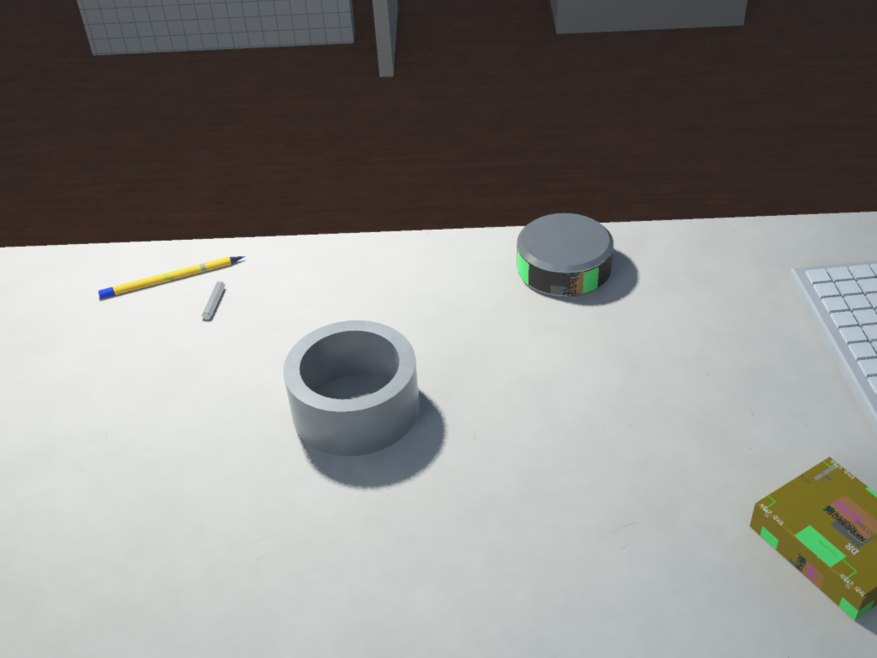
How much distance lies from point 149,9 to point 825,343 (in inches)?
99.22

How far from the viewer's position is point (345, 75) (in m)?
2.823

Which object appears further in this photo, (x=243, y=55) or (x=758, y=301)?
(x=243, y=55)

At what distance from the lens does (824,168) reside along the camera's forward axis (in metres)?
2.370

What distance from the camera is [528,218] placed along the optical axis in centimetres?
228.0

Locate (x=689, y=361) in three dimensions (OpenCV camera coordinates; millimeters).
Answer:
(203, 26, 831)

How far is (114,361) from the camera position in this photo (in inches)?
34.01

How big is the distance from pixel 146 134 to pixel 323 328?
6.575 ft

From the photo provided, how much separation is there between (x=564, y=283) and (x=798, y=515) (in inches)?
11.50

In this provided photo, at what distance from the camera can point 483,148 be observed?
2506 millimetres

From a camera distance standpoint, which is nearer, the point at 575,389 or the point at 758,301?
the point at 575,389

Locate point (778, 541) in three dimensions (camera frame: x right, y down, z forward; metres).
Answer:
(0.226, 0.142, 0.683)

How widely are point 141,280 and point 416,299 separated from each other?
25.2 cm

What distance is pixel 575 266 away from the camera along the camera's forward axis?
0.876 m

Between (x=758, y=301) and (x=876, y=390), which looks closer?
(x=876, y=390)

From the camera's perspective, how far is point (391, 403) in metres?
0.752

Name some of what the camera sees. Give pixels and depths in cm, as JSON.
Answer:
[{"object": "pen", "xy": [168, 276], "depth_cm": 93.8}]

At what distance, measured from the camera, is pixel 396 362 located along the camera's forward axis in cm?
79.9
